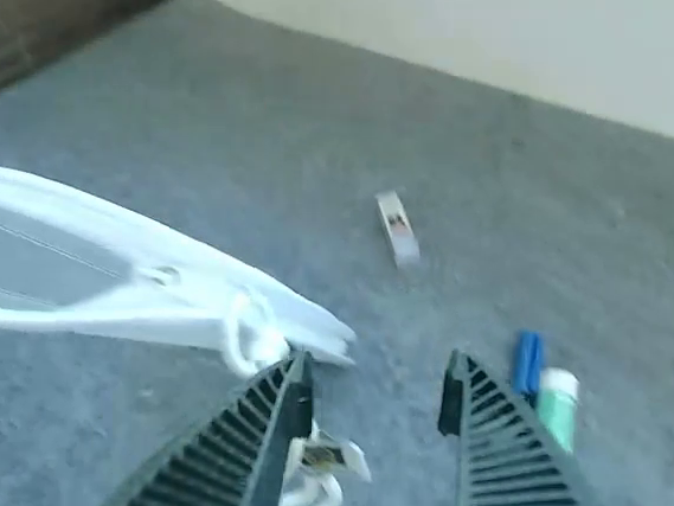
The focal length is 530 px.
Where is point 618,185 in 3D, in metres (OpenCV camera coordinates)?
(0.212, -0.051, 0.398)

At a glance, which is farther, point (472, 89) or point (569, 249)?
point (472, 89)

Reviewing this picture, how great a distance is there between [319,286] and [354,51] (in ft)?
1.050

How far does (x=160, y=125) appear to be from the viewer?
0.525 meters

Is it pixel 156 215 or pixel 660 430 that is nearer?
pixel 660 430

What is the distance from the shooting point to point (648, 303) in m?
0.326

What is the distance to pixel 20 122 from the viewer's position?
22.10 inches

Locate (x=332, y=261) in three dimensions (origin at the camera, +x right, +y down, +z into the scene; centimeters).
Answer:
(-0.3, 0.6, 38.1)

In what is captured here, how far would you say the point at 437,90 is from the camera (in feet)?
1.666

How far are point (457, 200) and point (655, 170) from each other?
0.506 ft

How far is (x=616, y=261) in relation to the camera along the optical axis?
1.151ft

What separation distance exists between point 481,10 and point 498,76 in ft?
0.194

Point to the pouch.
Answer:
[92, 283]

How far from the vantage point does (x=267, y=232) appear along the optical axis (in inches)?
16.07

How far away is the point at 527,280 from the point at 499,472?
0.281m

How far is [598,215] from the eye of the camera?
14.98 inches

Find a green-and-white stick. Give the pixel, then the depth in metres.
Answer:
[556,405], 0.287 metres

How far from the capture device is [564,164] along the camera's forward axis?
0.419m

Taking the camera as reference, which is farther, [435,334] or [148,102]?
[148,102]
